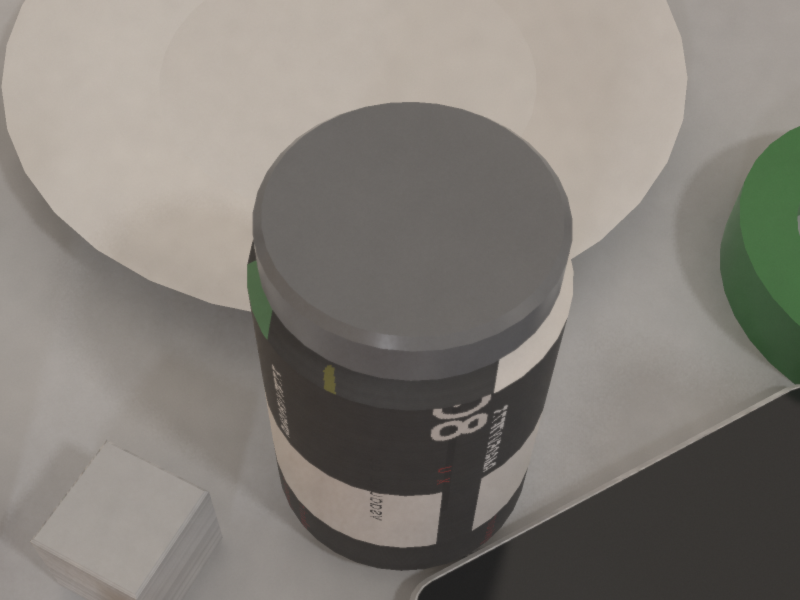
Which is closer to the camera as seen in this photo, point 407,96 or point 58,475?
point 58,475

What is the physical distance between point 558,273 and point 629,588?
11.4 cm

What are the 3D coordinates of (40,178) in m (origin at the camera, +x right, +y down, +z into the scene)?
(-0.119, -0.040, 0.351)

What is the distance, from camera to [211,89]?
397mm

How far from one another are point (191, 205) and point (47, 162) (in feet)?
0.164

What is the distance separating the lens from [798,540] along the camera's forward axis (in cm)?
29.5

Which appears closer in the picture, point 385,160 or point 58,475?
point 385,160

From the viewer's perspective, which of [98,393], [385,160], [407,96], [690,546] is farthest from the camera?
[407,96]

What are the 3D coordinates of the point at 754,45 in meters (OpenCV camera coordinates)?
(0.141, -0.101, 0.423)

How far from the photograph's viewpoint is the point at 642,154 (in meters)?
0.364

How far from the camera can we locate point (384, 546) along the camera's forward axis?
277 millimetres

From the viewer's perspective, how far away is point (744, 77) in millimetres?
412

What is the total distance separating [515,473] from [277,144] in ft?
0.546

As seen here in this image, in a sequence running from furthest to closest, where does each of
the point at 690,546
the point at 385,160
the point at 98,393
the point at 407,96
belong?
the point at 407,96 > the point at 98,393 > the point at 690,546 > the point at 385,160

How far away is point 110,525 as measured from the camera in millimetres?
268

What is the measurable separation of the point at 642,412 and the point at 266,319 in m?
0.147

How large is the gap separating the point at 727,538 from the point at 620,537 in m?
0.030

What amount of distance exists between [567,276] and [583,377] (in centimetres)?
10.5

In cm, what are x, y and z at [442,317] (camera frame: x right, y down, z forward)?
(0.8, 0.3, 20.6)

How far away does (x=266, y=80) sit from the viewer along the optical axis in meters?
0.401

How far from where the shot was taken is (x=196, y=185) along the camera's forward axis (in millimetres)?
367

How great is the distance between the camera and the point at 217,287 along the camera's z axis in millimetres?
328

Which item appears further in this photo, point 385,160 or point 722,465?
point 722,465
